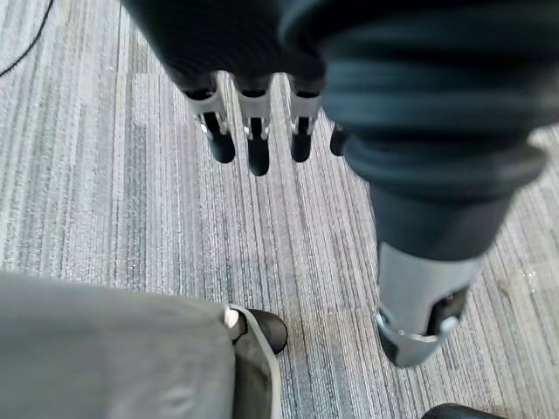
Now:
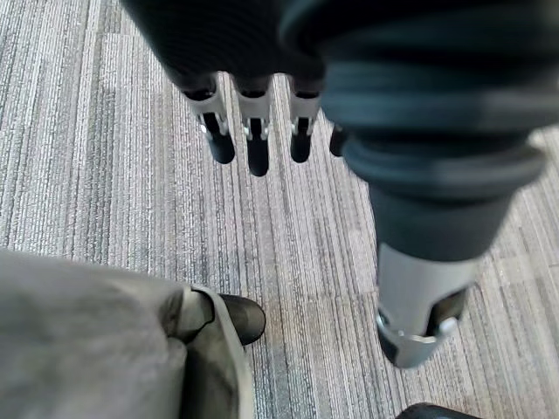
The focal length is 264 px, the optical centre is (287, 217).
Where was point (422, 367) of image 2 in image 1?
[447, 377]
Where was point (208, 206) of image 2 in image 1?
[231, 226]
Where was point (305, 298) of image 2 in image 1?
[325, 310]
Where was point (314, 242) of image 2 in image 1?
[331, 255]
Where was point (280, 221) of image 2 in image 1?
[298, 236]
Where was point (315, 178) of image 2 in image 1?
[331, 192]
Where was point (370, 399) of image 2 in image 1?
[394, 409]
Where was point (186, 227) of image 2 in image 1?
[212, 247]
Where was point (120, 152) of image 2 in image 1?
[153, 182]
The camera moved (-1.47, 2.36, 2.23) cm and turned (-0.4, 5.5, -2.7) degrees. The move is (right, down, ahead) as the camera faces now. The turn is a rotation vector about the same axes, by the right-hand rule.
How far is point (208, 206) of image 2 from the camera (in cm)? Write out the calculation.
In image 1: (231, 226)
Lens distortion: small
Without the rotation = (231, 226) rotated by (0.4, -5.5, 2.7) degrees = (204, 221)
Parallax in y = 221 - 206 = 15 px
Pixels from centre = 221 - 217 = 4 px
Depth = (focal length · move down - pixels from centre · move ahead) / parallax = (264 · 2.36 - 4 · 2.23) / 15 = (623.04 - 8.92) / 15 = 614.12 / 15 = 40.9 cm
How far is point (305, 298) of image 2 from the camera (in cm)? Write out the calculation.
In image 1: (325, 310)
Lens distortion: small
Without the rotation = (325, 310) rotated by (0.4, -5.5, 2.7) degrees = (295, 308)
Parallax in x = 295 - 305 = -10 px
Pixels from centre = 295 - 287 = 8 px
Depth = (focal length · move right - pixels from centre · move ahead) / parallax = (264 · (-1.47) - 8 · 2.23) / (-10) = (-388.08 - 17.84) / (-10) = -405.92 / (-10) = 40.6 cm
